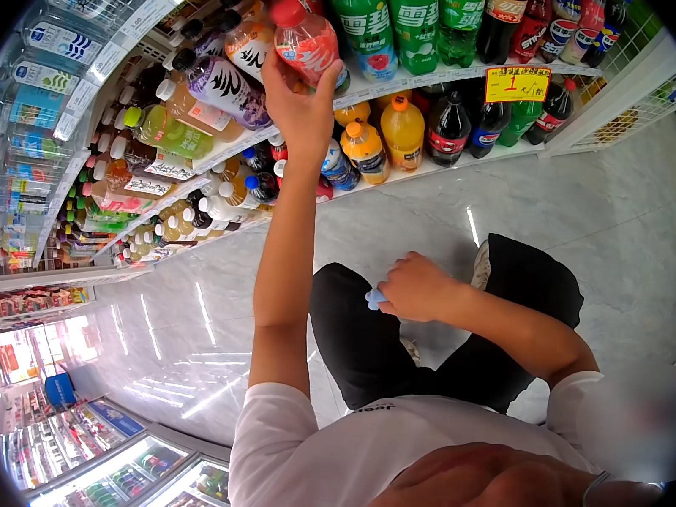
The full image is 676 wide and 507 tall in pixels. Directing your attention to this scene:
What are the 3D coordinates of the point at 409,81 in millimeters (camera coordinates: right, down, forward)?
(109, -264, 324)

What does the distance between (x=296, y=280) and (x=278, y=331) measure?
2.83 inches

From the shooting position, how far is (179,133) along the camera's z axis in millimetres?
337

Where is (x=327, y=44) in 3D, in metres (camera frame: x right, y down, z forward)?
(-0.011, -0.218, 0.206)

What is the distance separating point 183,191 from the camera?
52.3 centimetres

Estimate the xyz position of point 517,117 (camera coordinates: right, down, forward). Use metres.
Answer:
(0.426, -0.326, 0.443)

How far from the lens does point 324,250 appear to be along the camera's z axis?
2.935 ft

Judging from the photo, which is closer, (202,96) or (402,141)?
(202,96)

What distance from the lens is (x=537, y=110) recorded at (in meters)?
0.398

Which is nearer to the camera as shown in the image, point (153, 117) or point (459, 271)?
point (153, 117)

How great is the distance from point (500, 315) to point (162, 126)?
21.28 inches

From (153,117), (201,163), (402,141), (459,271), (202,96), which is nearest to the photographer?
(202,96)

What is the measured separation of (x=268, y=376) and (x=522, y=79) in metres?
0.606

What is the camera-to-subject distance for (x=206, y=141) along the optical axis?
1.326ft

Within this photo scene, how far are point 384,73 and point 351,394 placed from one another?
2.075ft

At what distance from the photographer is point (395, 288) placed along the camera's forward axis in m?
0.365

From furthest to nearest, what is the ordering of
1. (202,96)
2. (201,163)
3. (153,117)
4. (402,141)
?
1. (402,141)
2. (201,163)
3. (153,117)
4. (202,96)

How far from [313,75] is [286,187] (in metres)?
0.140

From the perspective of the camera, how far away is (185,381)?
1.168 meters

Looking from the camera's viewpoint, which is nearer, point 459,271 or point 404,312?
point 404,312

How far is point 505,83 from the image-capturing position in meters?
0.301

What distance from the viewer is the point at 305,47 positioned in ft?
0.652

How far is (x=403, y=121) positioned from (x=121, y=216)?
29.17 inches
